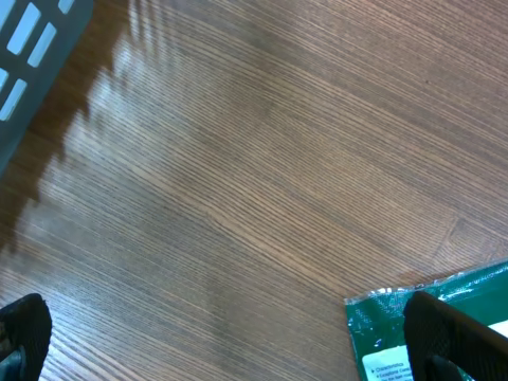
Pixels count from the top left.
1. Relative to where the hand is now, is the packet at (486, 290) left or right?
right
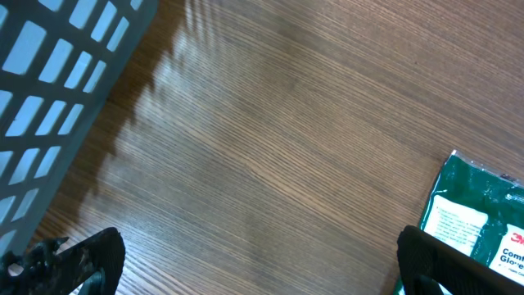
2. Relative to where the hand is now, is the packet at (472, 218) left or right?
right
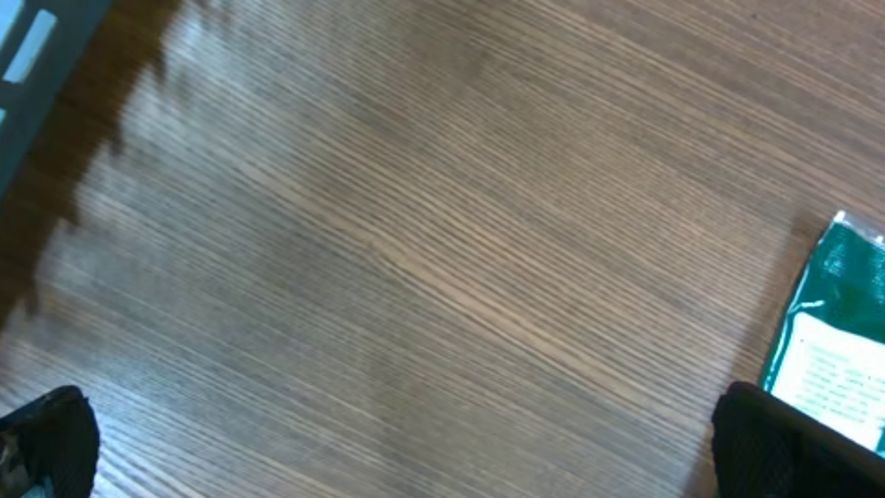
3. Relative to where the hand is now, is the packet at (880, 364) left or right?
right
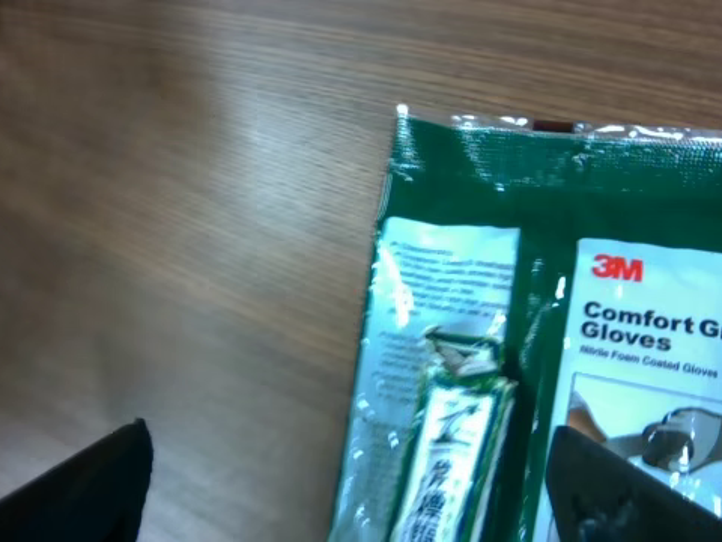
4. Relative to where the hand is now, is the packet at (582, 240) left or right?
right
